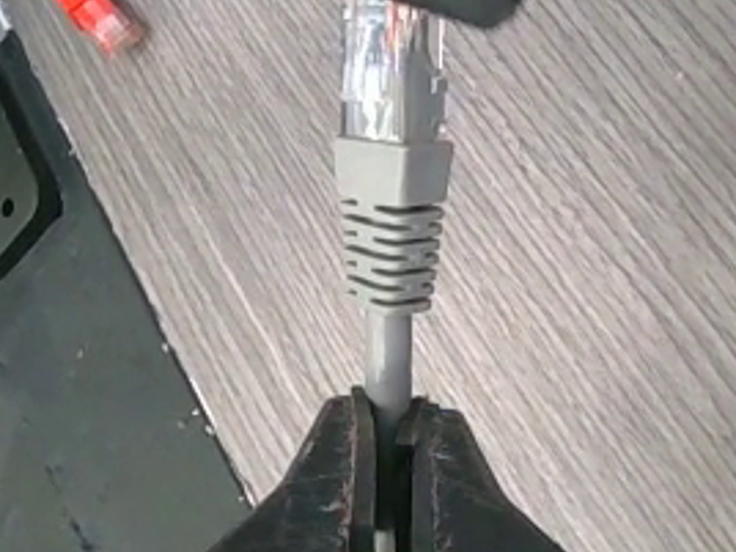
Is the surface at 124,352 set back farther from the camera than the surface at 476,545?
Yes.

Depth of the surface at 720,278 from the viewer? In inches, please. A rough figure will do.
9 inches.

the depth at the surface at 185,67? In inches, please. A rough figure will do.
13 inches.

